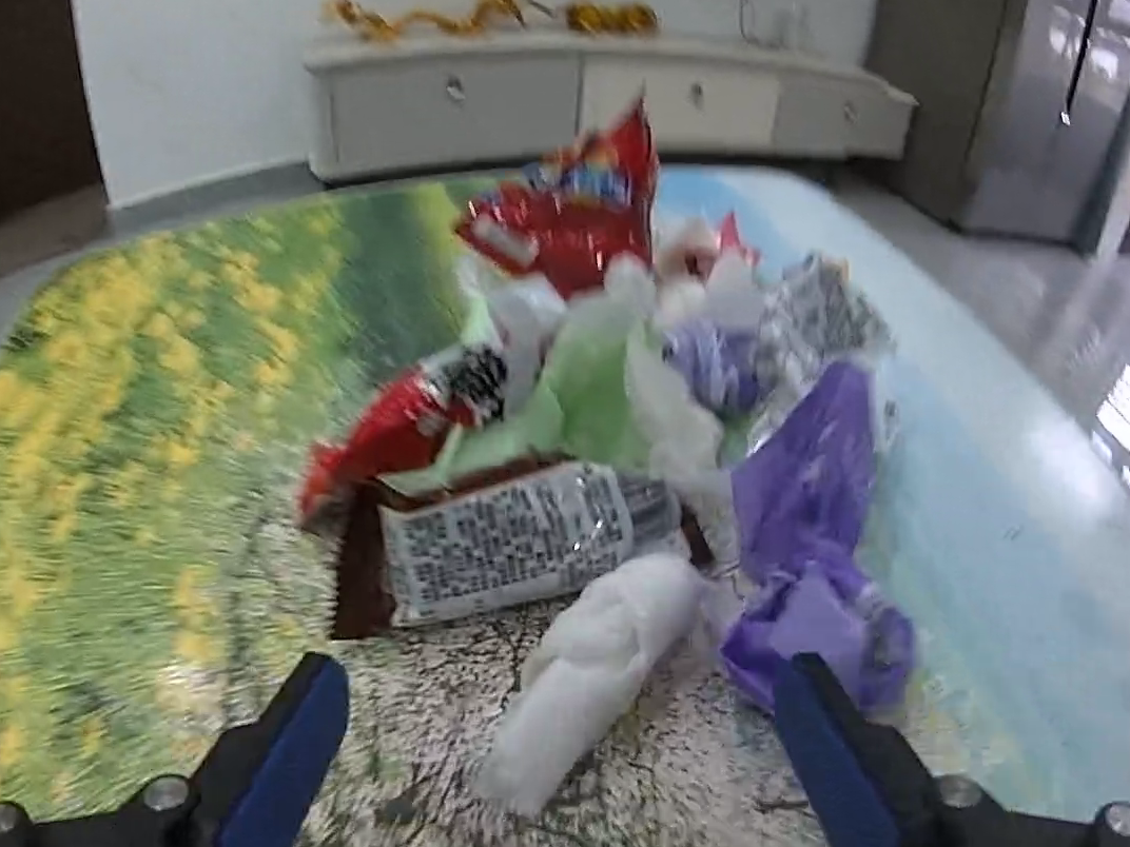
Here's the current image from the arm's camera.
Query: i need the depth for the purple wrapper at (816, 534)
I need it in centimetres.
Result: 16.3 centimetres
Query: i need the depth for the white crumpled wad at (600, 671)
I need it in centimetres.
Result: 15.4 centimetres
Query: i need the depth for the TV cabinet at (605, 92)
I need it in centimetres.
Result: 137.7 centimetres
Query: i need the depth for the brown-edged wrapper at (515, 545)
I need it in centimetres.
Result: 16.8 centimetres
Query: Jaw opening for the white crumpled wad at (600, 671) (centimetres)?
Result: 2.8 centimetres
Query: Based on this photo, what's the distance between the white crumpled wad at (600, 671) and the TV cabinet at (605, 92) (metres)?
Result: 1.587 metres
